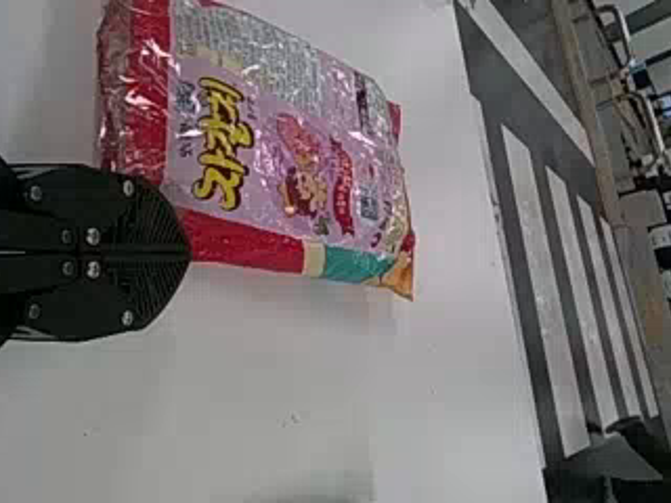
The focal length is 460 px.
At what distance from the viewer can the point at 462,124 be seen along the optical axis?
1.987 feet

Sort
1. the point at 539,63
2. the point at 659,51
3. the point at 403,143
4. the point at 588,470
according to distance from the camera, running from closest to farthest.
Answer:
1. the point at 403,143
2. the point at 588,470
3. the point at 539,63
4. the point at 659,51

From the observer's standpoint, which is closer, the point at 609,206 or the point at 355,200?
the point at 355,200

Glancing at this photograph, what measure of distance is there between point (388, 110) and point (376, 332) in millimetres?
177

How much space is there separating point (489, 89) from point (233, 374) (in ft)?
11.60

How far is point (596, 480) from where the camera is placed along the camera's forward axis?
2.98 meters

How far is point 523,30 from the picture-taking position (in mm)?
4711

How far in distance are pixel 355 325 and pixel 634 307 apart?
20.906ft

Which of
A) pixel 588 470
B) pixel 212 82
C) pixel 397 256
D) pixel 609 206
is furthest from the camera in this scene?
pixel 609 206

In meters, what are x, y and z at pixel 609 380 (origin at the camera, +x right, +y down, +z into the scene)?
(2.294, 1.084, 3.850)

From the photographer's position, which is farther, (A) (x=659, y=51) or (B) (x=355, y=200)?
(A) (x=659, y=51)

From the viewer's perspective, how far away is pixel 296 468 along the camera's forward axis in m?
0.27

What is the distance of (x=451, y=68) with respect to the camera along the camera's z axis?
25.00 inches

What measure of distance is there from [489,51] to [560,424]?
2758mm

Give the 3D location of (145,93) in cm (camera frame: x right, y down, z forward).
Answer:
(-8.8, -7.3, 20.8)

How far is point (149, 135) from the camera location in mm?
204

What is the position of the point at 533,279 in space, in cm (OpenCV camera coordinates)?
(129.9, 18.6, 301.4)

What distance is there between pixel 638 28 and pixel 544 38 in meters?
9.48

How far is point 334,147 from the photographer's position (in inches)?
11.48

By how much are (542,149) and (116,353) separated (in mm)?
4430

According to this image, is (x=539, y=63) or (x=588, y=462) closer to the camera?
(x=588, y=462)

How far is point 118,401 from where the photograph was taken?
201 millimetres

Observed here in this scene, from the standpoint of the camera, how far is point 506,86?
3687 mm
